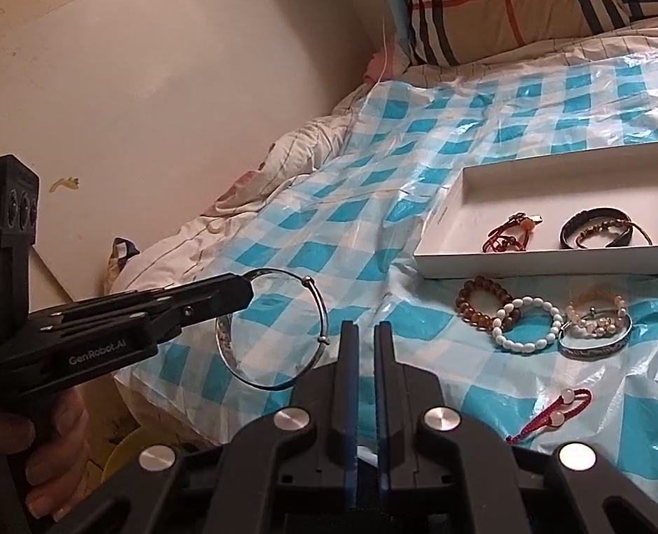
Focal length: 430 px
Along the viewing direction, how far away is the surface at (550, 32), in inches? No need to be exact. I'd say 34 inches.
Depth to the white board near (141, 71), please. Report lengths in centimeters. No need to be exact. About 88 centimeters from the camera.
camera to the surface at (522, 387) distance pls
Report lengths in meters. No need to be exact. The depth is 0.28 meters.
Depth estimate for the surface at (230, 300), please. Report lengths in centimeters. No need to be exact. Depth: 22 centimeters.
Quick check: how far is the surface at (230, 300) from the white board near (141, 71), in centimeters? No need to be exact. Close to 90 centimeters.
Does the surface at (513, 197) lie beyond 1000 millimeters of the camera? No
